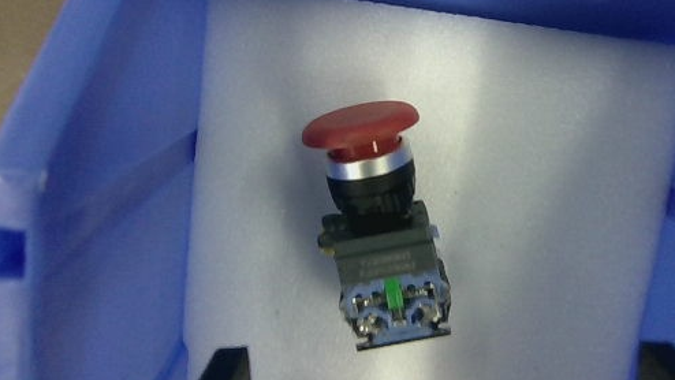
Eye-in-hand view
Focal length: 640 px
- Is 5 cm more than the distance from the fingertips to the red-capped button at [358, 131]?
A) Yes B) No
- B)
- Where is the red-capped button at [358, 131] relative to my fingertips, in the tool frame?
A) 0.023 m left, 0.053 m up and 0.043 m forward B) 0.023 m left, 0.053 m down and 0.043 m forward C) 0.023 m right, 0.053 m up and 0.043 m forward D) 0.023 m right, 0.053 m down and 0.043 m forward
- A)
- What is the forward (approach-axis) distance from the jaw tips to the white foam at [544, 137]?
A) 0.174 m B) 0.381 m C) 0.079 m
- C)
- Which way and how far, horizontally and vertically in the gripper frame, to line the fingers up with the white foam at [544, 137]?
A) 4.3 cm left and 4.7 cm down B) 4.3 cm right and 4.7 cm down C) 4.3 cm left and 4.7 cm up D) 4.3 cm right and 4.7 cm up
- D)
